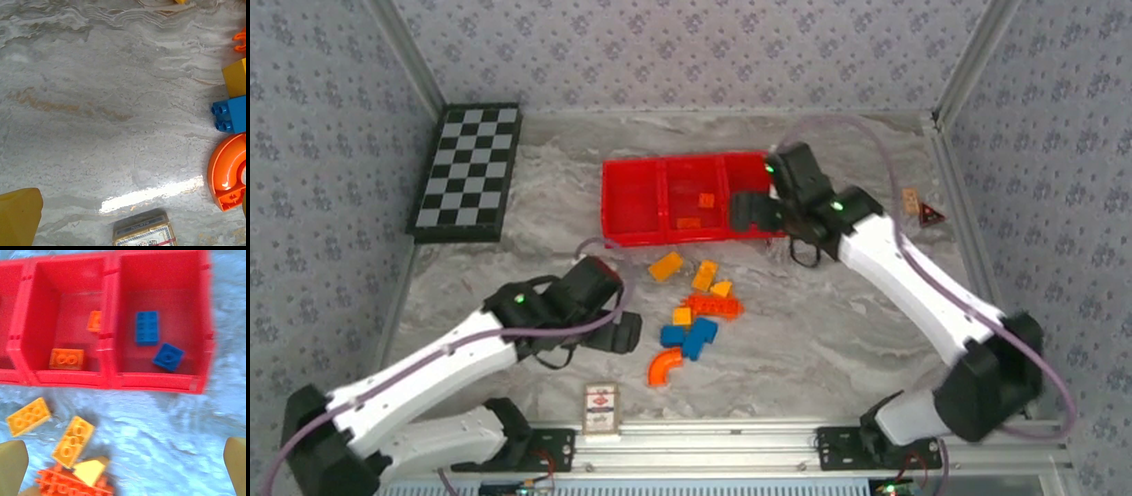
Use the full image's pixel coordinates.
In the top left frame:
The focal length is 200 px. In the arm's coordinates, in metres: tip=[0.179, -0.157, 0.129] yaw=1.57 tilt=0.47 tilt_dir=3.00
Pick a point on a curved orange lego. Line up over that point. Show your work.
Curved orange lego: at (234, 171)
Going straight down, the gripper lands at: (133, 159)
Offset right in the image ≈ 0.103 m
Offset up in the image ≈ -0.012 m
Image right, in the arm's axes = (cos(yaw), sin(yaw)) = (cos(1.57), sin(1.57)) = (0.001, 1.000)
Image up, in the arm's axes = (-sin(yaw), cos(yaw)) = (-1.000, 0.001)
Move = offset right × image right + offset up × image up = 0.103 × (0.001, 1.000) + (-0.012) × (-1.000, 0.001) = (0.012, 0.103) m
New position = tip + move = (0.179, -0.157) + (0.012, 0.103) = (0.191, -0.054) m
Distance to move = √(0.012² + 0.103²) = 0.104 m
Lined up before the move (within 0.02 m)? 0.104 ≥ 0.02, so no
